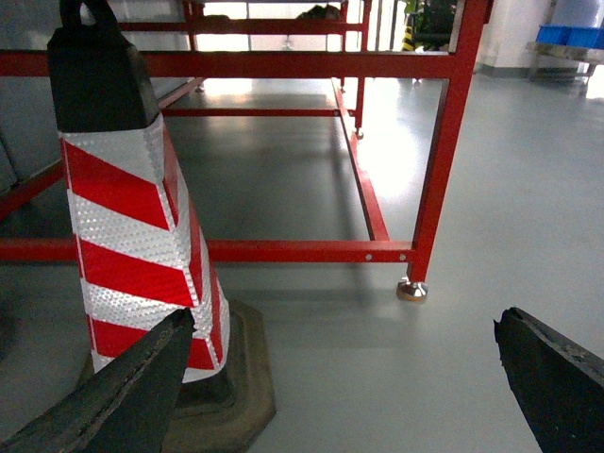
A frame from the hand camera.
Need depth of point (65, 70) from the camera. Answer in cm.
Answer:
It's 41.9cm away.
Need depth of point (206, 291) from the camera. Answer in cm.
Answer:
It's 60.6cm away.
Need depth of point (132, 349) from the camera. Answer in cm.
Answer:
It's 7.8cm away.
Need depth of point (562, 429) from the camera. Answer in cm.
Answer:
It's 7.9cm away.
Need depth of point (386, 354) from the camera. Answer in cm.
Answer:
It's 79.7cm away.
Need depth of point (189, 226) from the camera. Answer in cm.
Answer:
It's 56.0cm away.
